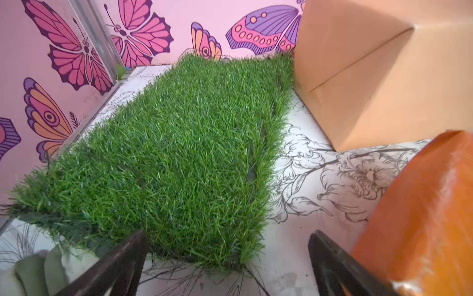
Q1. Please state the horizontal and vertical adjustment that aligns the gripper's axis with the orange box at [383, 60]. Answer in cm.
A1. 12.7 centimeters right and 8.5 centimeters up.

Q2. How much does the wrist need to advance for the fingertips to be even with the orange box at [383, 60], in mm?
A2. 88 millimeters.

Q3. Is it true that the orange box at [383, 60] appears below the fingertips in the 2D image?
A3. No.

